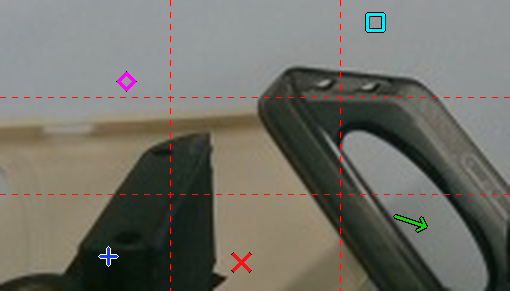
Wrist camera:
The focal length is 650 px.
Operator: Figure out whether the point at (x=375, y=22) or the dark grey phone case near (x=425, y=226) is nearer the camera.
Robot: the dark grey phone case near (x=425, y=226)
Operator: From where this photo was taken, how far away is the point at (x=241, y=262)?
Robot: 22.9 centimetres
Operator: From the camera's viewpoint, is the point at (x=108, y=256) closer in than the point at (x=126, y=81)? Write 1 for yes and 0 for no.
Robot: 1
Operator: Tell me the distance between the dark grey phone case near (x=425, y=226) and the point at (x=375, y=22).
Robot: 10.5 centimetres
